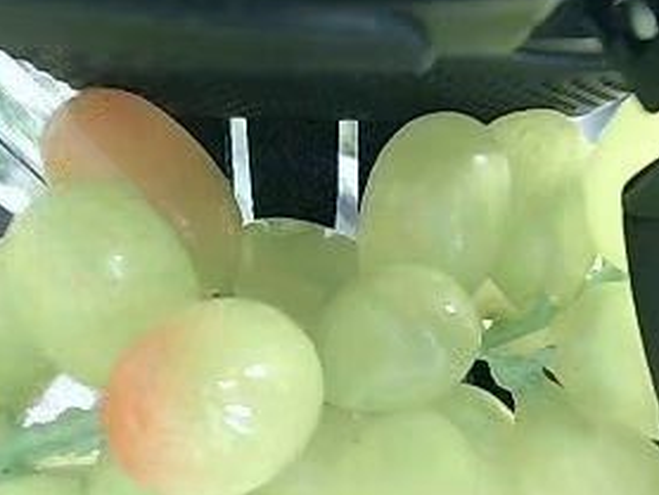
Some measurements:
> What's the z-distance of the point at <634, 226> from the camera?
About 75 mm.
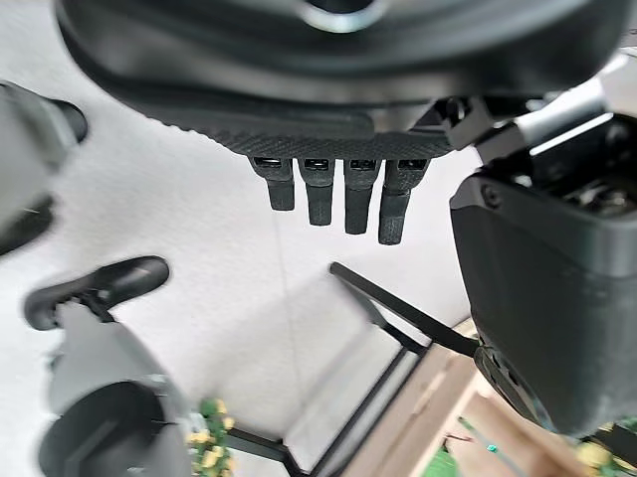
> What's the z-distance of the point at <372, 256> from the camera?
About 809 mm.
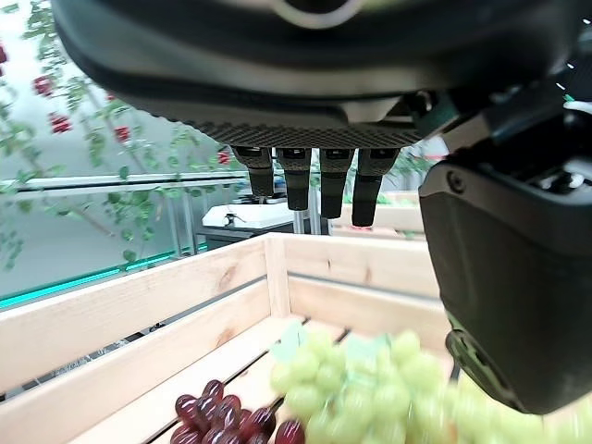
> What's the z-distance of the point at <188, 277> from the camera?
About 349 mm.
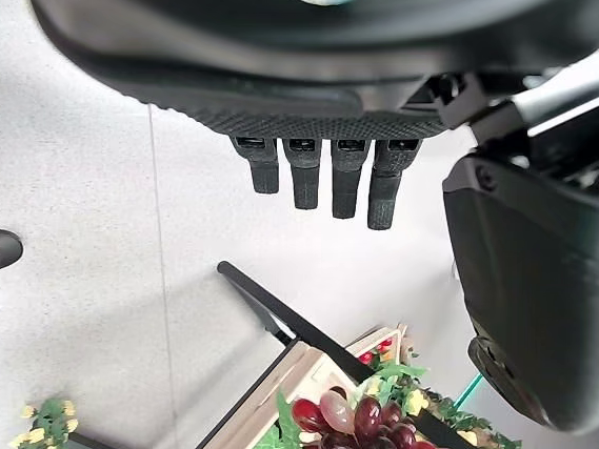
> What's the z-distance of the point at <307, 177> from the camera?
About 148 mm.
